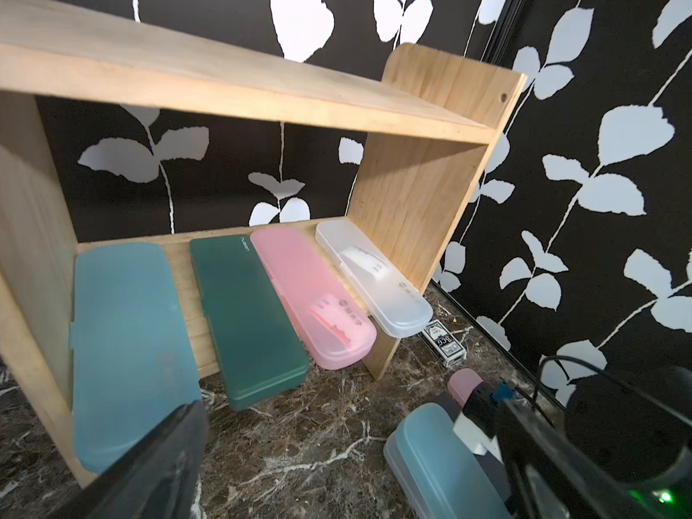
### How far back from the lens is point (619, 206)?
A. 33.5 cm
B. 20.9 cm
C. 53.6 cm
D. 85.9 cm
C

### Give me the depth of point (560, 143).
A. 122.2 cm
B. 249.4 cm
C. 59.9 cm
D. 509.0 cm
C

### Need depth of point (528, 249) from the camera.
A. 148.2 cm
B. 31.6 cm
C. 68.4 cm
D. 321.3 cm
C

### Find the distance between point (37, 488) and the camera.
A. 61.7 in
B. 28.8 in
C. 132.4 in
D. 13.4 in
D

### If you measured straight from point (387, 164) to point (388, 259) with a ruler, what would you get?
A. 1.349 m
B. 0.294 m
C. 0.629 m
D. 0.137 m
D

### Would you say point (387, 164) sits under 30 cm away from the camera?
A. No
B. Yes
A

